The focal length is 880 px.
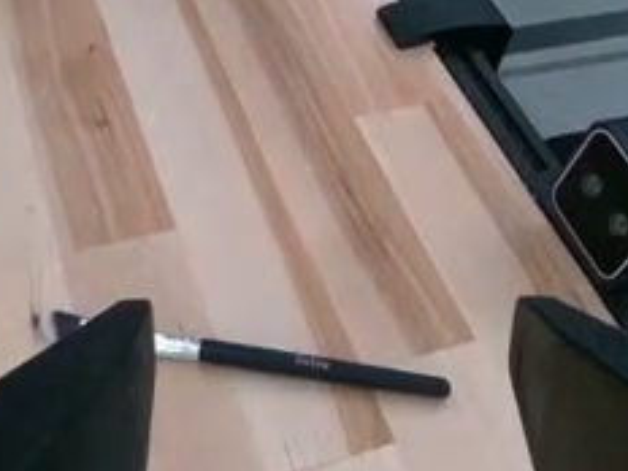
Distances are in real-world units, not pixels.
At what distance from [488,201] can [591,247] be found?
45mm

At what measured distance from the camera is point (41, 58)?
1.209 feet

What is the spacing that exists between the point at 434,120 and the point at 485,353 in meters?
0.112

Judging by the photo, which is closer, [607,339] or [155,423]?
[607,339]

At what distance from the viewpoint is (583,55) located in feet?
5.866

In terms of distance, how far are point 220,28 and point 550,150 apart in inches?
6.14

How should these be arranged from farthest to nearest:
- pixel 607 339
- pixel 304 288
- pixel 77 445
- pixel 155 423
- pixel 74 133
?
pixel 74 133 → pixel 304 288 → pixel 155 423 → pixel 607 339 → pixel 77 445

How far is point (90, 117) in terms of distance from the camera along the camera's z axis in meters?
0.352

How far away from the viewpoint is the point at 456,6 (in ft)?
1.362

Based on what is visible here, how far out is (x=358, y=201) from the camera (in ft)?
1.135

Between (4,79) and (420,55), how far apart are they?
0.185 m

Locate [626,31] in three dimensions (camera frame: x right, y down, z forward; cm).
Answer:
(65.5, -43.1, 185.5)

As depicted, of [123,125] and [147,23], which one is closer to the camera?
[123,125]

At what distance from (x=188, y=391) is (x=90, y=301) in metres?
0.048

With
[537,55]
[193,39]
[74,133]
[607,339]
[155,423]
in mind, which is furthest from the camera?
[537,55]

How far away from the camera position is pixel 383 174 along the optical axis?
14.00 inches

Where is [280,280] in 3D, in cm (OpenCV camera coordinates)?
(-1.3, 1.6, 31.9)

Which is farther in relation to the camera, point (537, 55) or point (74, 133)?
point (537, 55)

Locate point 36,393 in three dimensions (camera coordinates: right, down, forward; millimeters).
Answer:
(-24, 14, 77)

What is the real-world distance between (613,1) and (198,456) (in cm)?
187.8

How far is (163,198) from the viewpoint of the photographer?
13.12 inches

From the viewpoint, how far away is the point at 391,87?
388 mm

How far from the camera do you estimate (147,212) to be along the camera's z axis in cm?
32.8
